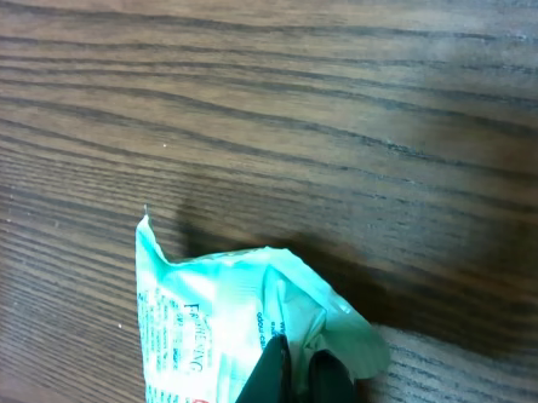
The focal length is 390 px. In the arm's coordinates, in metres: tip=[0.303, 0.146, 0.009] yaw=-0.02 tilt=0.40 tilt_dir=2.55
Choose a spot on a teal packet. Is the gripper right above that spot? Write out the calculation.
Teal packet: pixel (224, 300)
Spot straight below the gripper: (328, 323)
Offset right in the image ≈ -0.027 m
Offset up in the image ≈ 0.007 m
Image right, in the arm's axes = (cos(yaw), sin(yaw)) = (cos(-0.02), sin(-0.02)) = (1.000, -0.020)
Image up, in the arm's axes = (-sin(yaw), cos(yaw)) = (0.020, 1.000)
Move = offset right · image right + offset up · image up = -0.027 · (1.000, -0.020) + 0.007 · (0.020, 1.000) = (-0.027, 0.008) m
Target = tip + move = (0.303, 0.146) + (-0.027, 0.008) = (0.276, 0.154) m
Length of the move = √((-0.027)² + 0.008²) = 0.028 m
Lined up (within 0.02 m)? 0.028 ≥ 0.02, so no
